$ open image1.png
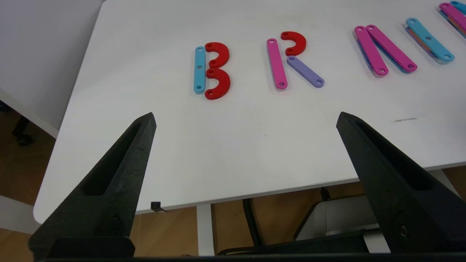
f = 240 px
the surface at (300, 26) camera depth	46.6 cm
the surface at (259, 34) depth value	47.1 cm
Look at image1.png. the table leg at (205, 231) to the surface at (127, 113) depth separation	54.7 cm
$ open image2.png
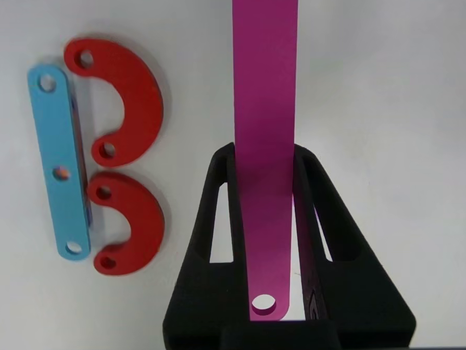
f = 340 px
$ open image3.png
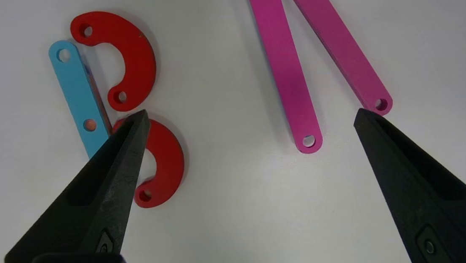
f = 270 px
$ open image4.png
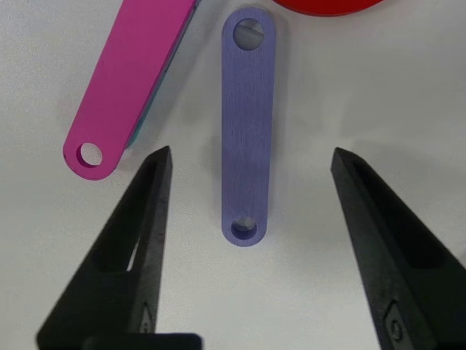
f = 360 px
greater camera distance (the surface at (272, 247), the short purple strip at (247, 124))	The surface at (272, 247)
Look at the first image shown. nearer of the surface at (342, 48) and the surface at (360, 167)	The surface at (360, 167)
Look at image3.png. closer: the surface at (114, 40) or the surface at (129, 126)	The surface at (129, 126)
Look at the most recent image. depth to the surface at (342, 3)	11.5 cm
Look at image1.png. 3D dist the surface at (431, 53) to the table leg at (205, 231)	89.8 cm
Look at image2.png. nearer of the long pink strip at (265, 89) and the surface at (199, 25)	The long pink strip at (265, 89)
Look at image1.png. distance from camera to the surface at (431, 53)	38.6 cm
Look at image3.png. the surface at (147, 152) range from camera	21.2 cm
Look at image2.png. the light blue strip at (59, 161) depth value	19.3 cm
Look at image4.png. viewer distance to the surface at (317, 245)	15.1 cm
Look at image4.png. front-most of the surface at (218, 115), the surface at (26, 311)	The surface at (218, 115)
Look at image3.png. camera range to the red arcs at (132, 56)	19.2 cm
